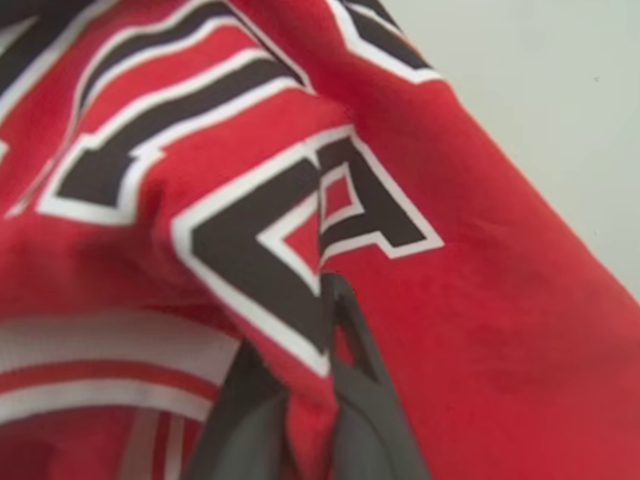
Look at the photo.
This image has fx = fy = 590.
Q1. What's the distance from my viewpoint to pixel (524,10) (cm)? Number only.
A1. 51.4

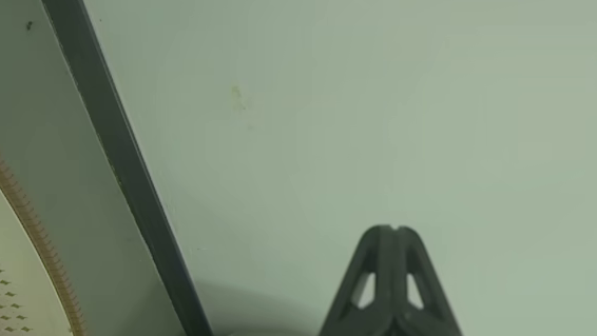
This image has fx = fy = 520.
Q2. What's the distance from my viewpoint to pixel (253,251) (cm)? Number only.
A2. 71.0

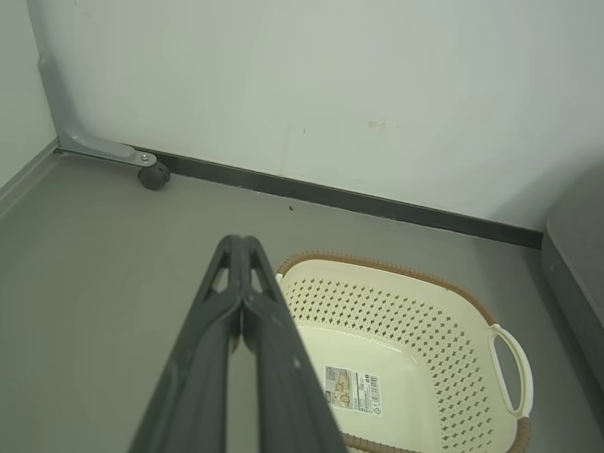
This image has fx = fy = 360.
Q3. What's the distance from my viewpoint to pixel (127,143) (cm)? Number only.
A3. 72.6

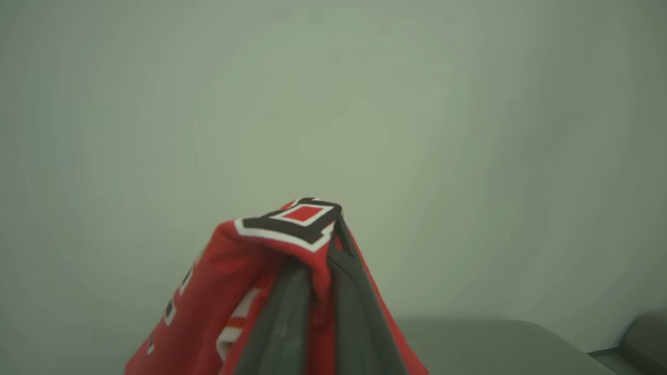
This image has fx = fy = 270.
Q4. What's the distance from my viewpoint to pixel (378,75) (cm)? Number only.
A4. 45.1

